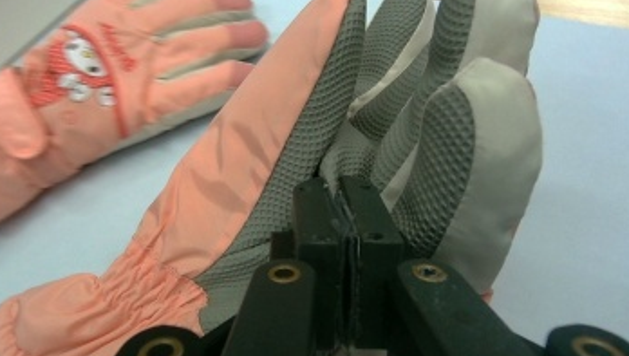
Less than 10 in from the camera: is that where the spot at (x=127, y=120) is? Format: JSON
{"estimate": true}
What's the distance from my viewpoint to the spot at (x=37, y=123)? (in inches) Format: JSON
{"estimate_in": 7.8}
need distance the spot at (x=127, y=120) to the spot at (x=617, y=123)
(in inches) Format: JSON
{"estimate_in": 9.7}
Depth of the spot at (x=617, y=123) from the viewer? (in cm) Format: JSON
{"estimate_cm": 19.2}
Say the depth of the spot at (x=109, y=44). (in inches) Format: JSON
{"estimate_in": 8.6}
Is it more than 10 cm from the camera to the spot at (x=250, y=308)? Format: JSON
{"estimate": false}
